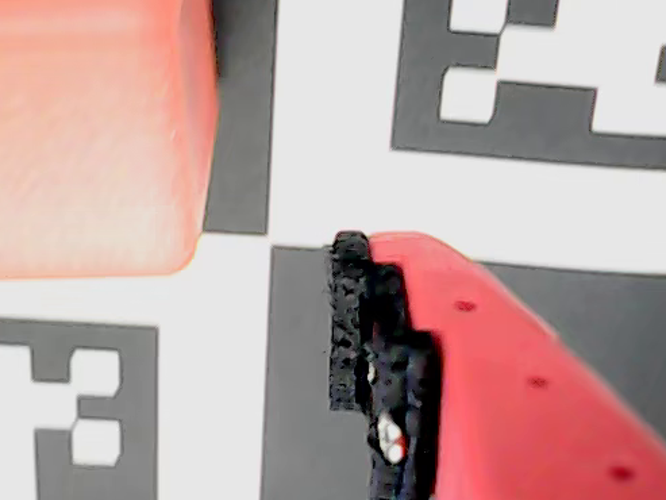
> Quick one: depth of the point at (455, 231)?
24.6 cm
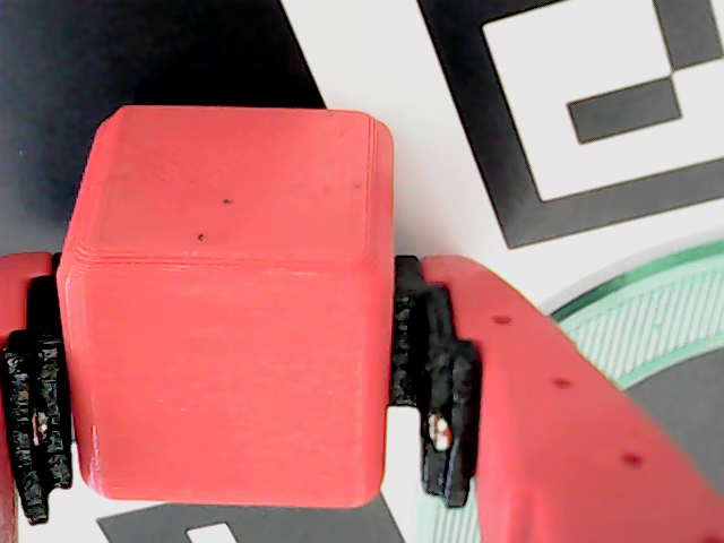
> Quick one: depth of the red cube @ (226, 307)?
10.2 cm
